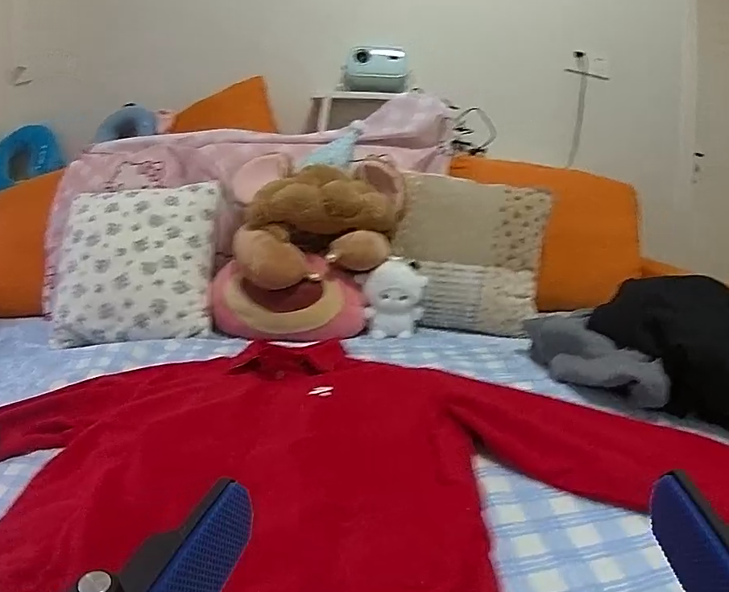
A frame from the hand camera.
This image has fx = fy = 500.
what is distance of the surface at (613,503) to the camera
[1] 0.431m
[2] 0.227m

[1] 0.431m

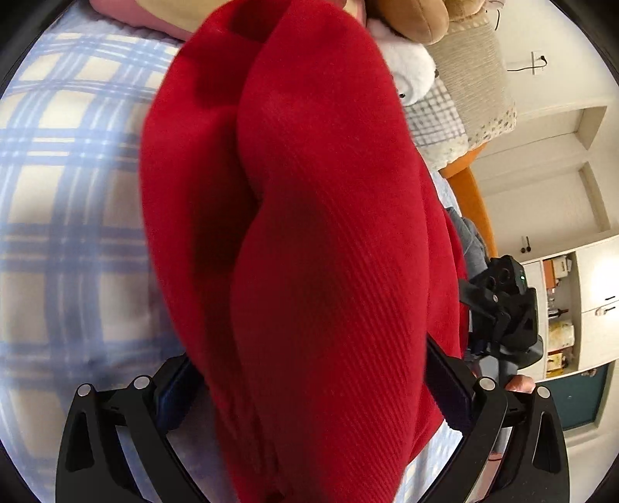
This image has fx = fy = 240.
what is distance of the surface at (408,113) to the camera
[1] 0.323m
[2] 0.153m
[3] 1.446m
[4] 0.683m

[1] 0.323m

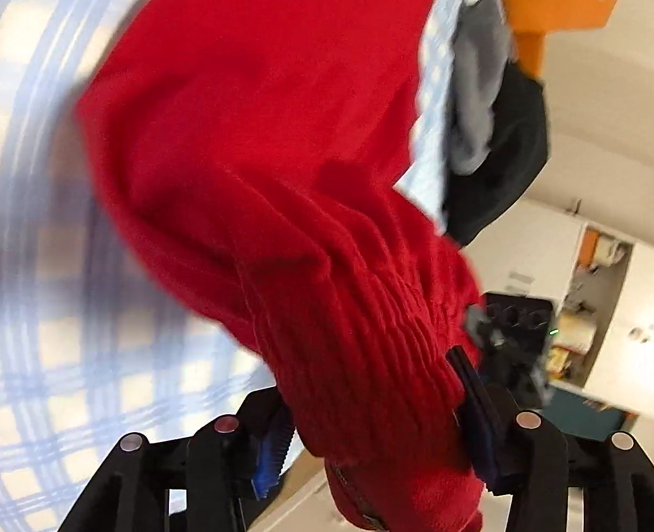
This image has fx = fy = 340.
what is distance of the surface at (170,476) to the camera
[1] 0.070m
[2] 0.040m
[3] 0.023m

[1] 0.070m

